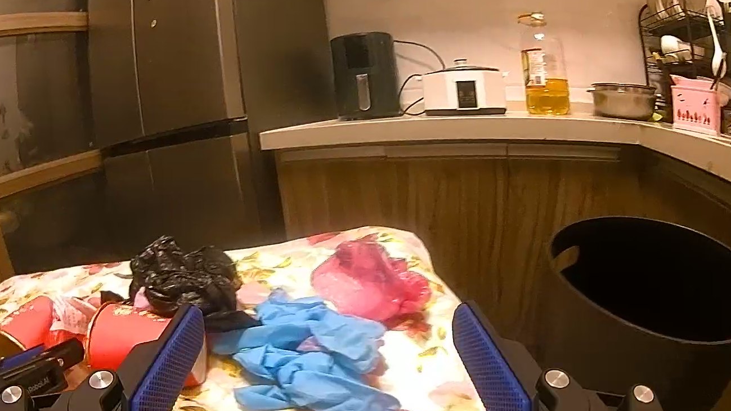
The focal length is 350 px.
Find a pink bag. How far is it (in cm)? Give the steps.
Pixel: (371, 285)
Edge pixels: (333, 254), (405, 314)
Size in pixels = √((405 − 333)² + (314 − 254)²) = 94 px
Actual size ≈ 9.0 cm
Depth = focal length × actual size / size in pixels = 350 × 9.0 / 94 = 33.5 cm
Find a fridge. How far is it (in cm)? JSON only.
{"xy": [208, 35], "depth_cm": 78.5}
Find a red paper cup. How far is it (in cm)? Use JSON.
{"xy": [117, 327], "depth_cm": 21.5}
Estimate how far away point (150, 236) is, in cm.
113.6
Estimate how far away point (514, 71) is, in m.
1.095
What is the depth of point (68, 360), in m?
0.180
